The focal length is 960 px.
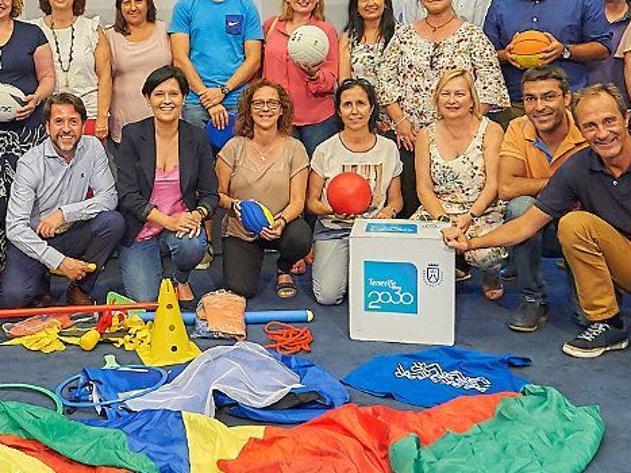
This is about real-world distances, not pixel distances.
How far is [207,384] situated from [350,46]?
86.8 inches

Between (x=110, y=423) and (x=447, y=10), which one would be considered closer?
(x=110, y=423)

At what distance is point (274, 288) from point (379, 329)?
97 cm

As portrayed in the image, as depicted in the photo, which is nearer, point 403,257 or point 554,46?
point 403,257

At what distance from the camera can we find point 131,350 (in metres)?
3.65

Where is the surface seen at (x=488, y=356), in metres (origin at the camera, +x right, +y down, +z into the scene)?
(0.61, 0.42, 3.58)

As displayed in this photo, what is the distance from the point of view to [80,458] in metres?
2.55

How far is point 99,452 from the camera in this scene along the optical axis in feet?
8.46

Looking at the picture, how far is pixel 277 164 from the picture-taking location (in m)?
4.40

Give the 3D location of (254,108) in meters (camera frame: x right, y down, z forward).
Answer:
(-0.28, -0.58, 4.33)

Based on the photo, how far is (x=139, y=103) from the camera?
187 inches

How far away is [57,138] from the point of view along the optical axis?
3962mm

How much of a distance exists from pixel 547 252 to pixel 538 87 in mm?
1400

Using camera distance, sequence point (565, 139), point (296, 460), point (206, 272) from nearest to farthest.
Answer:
point (296, 460) → point (565, 139) → point (206, 272)

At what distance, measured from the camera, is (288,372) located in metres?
3.22

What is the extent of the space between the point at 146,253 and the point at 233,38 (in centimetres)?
128

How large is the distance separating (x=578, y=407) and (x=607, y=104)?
1.08 metres

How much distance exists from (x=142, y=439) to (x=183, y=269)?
5.63 feet

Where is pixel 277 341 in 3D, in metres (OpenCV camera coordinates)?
(-0.16, 0.40, 3.77)

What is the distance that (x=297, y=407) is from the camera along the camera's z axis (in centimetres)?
304

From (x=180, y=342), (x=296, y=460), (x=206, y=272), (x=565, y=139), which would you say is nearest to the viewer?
(x=296, y=460)

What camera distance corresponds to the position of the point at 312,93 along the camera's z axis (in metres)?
4.72
